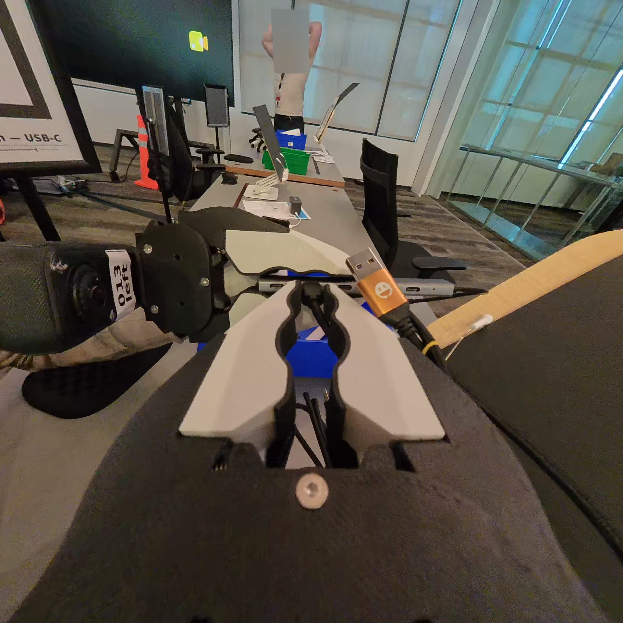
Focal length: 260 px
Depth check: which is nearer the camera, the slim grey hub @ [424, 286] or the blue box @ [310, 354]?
slim grey hub

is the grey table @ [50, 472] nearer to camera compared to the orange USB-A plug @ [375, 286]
No.

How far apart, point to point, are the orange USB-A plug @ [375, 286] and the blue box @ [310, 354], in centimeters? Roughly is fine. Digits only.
28

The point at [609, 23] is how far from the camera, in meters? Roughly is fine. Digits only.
3.64

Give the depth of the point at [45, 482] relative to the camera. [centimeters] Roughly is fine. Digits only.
29

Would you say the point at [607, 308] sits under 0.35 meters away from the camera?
Yes.

